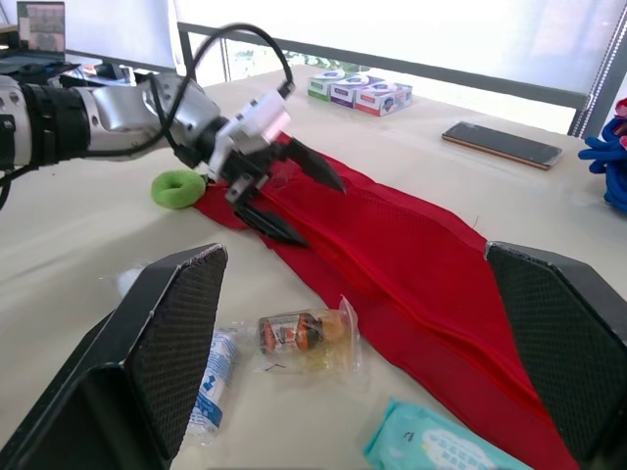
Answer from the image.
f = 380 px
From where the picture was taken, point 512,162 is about 0.52 metres away.
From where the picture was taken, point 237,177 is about 0.35 metres away.
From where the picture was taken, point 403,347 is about 0.27 metres away.
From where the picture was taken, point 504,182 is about 0.47 metres away.
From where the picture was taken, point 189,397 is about 0.07 metres away.
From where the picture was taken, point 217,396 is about 0.25 metres away.
